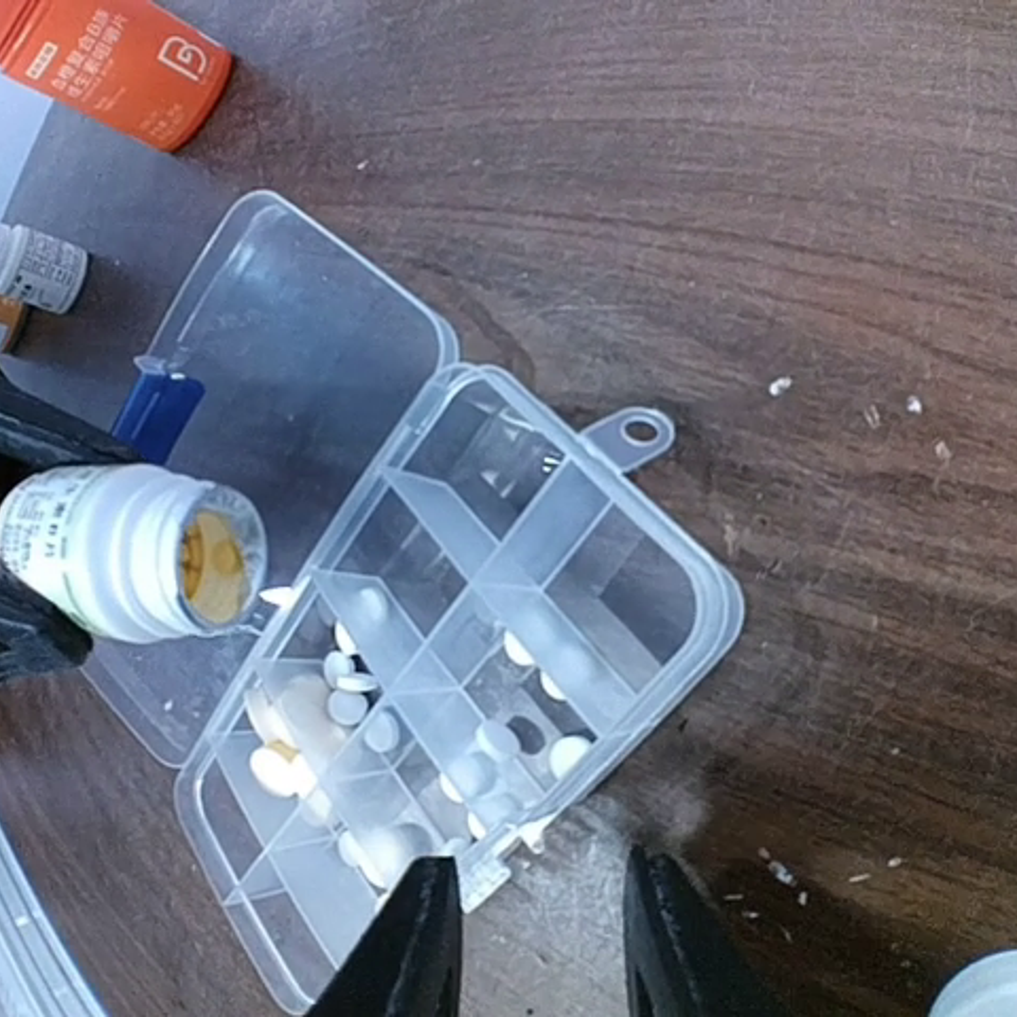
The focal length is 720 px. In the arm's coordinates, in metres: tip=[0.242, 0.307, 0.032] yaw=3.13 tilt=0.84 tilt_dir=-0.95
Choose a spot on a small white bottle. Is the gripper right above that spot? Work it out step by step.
Small white bottle: pixel (26, 265)
Going straight down, the gripper lands at: (611, 855)
Offset right in the picture ≈ -0.260 m
Offset up in the picture ≈ 0.200 m
Picture right, in the arm's axes = (cos(yaw), sin(yaw)) = (cos(3.13), sin(3.13)) = (-1.000, 0.012)
Picture up, in the arm's axes = (-sin(yaw), cos(yaw)) = (-0.012, -1.000)
Move = offset right · picture right + offset up · picture up = -0.260 · (-1.000, 0.012) + 0.200 · (-0.012, -1.000) = (0.258, -0.203) m
New position = tip + move = (0.242, 0.307) + (0.258, -0.203) = (0.500, 0.104) m
Length of the move = √(0.258² + (-0.203)²) = 0.328 m
Lined up (within 0.02 m)? 0.328 ≥ 0.02, so no
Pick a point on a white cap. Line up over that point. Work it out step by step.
White cap: pixel (1015, 984)
Going straight down, the gripper lands at: (611, 855)
Offset right in the picture ≈ 0.065 m
Offset up in the picture ≈ -0.015 m
Picture right, in the arm's axes = (cos(yaw), sin(yaw)) = (cos(3.13), sin(3.13)) = (-1.000, 0.012)
Picture up, in the arm's axes = (-sin(yaw), cos(yaw)) = (-0.012, -1.000)
Move = offset right · picture right + offset up · picture up = 0.065 · (-1.000, 0.012) + (-0.015) · (-0.012, -1.000) = (-0.065, 0.016) m
New position = tip + move = (0.242, 0.307) + (-0.065, 0.016) = (0.177, 0.323) m
Length of the move = √((-0.065)² + 0.016²) = 0.067 m
Lined up before the move (within 0.02 m)? 0.067 ≥ 0.02, so no
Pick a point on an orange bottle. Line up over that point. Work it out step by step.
Orange bottle: pixel (121, 62)
Going straight down, the gripper lands at: (611, 855)
Offset right in the picture ≈ -0.157 m
Offset up in the picture ≈ 0.240 m
Picture right, in the arm's axes = (cos(yaw), sin(yaw)) = (cos(3.13), sin(3.13)) = (-1.000, 0.012)
Picture up, in the arm's axes = (-sin(yaw), cos(yaw)) = (-0.012, -1.000)
Move = offset right · picture right + offset up · picture up = -0.157 · (-1.000, 0.012) + 0.240 · (-0.012, -1.000) = (0.154, -0.242) m
New position = tip + move = (0.242, 0.307) + (0.154, -0.242) = (0.396, 0.065) m
Length of the move = √(0.154² + (-0.242)²) = 0.287 m
Lined up before the move (within 0.02 m)? 0.287 ≥ 0.02, so no
